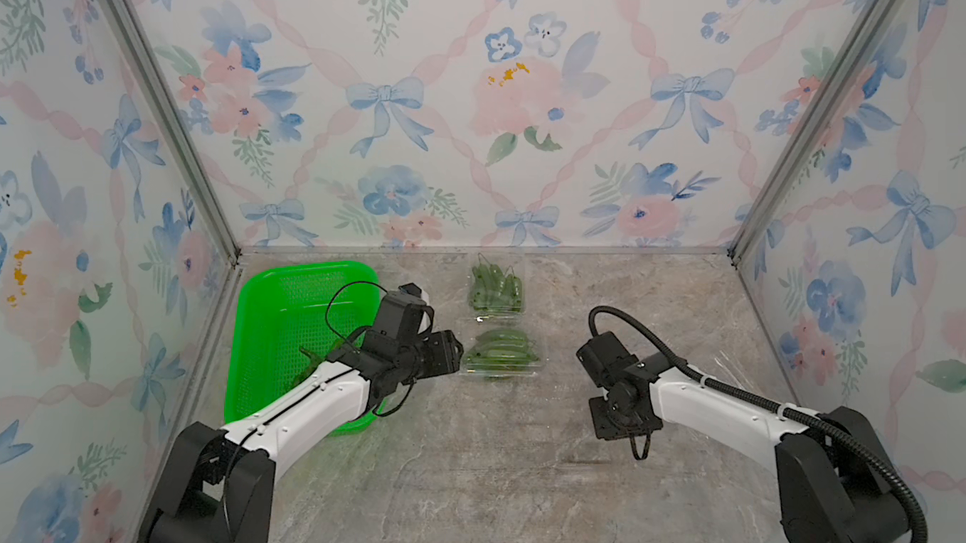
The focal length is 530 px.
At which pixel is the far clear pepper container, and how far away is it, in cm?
(496, 293), 111.2 cm
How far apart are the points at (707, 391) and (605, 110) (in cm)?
62.0
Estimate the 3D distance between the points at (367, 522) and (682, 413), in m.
0.521
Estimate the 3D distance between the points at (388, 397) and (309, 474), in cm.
38.6
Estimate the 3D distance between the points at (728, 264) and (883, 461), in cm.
82.3
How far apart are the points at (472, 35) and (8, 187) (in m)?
0.695
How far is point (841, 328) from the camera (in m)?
0.949
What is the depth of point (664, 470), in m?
0.904
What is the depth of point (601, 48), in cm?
91.3
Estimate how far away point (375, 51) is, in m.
0.916
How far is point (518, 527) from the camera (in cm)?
84.8
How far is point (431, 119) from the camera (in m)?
1.016
